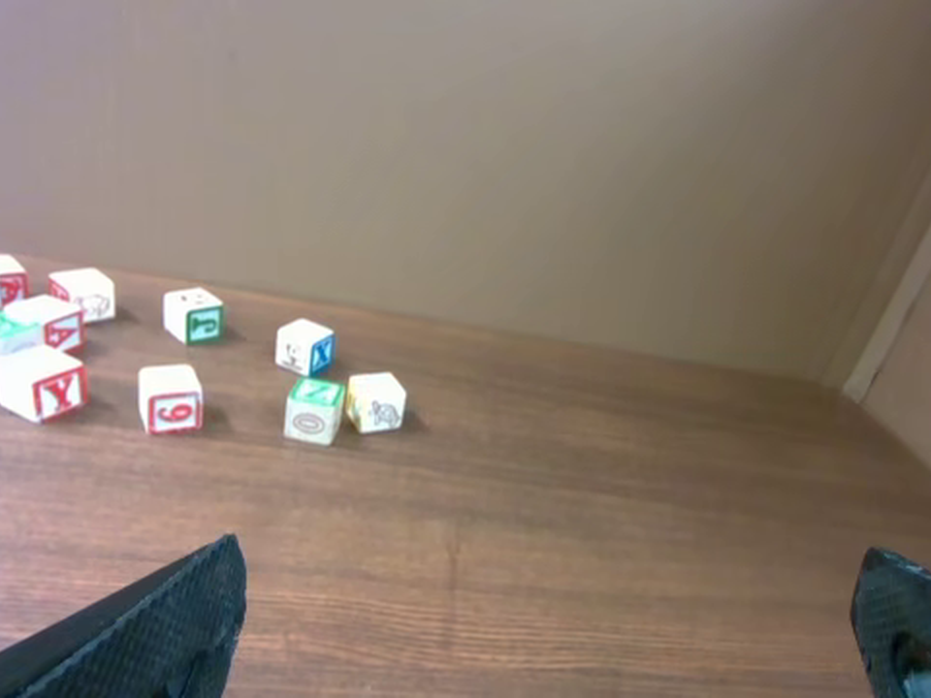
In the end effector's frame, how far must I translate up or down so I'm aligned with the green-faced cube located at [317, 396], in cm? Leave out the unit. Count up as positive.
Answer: -12.6
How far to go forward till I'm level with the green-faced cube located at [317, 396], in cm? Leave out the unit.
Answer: 28.1
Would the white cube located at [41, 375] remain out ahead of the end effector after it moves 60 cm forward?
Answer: No.
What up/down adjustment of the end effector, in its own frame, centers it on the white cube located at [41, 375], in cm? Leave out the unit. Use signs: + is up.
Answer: -9.1
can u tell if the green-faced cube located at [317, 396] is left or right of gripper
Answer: left
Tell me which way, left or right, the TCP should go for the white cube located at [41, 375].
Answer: left
